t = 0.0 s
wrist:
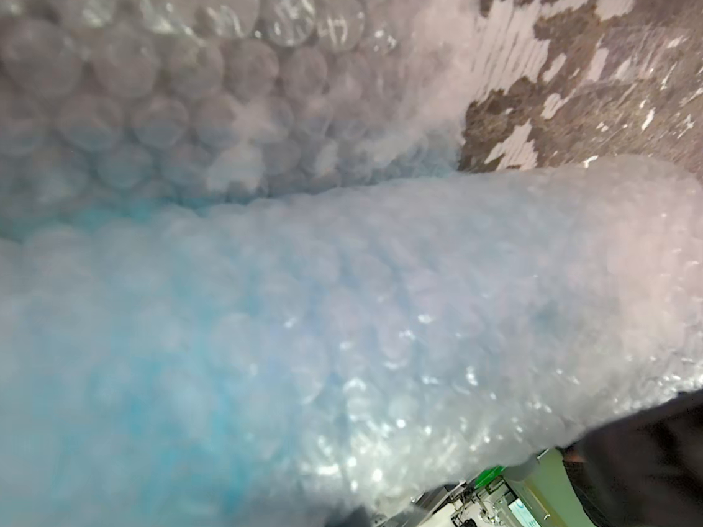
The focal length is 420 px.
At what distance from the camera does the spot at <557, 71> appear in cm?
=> Roughly 13.8 cm.
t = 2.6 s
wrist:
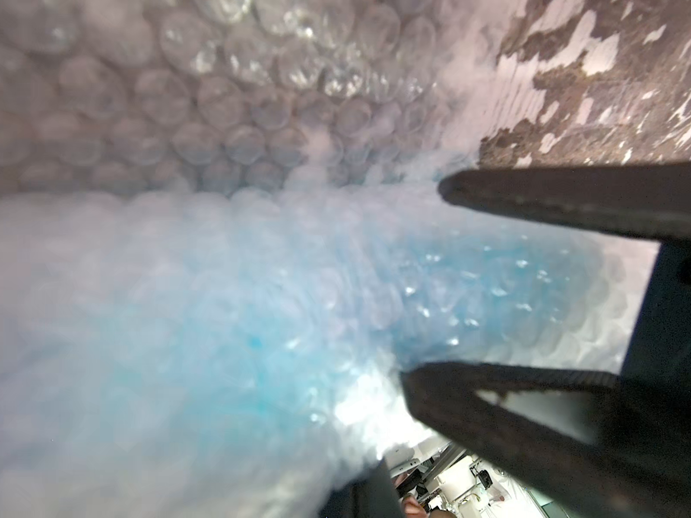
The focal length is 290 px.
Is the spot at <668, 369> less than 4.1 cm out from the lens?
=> no
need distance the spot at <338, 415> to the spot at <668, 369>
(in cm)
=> Close to 9.3 cm.
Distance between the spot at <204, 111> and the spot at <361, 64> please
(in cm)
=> 4.0 cm or so.
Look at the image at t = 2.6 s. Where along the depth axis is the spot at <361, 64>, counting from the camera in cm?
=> That's 7.5 cm.
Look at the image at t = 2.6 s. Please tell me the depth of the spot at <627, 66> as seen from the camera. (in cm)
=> I'd estimate 12.3 cm.
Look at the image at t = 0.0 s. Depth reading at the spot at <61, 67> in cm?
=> It's roughly 6.1 cm from the lens.
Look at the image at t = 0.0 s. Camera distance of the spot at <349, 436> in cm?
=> 7.4 cm or so.
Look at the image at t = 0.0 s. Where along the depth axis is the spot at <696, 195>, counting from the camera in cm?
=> The depth is 13.5 cm.
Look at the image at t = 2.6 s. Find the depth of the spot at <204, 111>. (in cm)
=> Estimated at 6.7 cm.
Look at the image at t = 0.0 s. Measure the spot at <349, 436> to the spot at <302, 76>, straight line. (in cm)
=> roughly 6.6 cm
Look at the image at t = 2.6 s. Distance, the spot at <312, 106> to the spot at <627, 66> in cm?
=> Roughly 14.6 cm.
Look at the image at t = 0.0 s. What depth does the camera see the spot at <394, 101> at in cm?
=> Approximately 10.5 cm.
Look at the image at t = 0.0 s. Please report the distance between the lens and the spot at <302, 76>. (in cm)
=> I'd say 8.6 cm.
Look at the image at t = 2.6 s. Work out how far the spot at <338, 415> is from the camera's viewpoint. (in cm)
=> I'd say 6.6 cm.
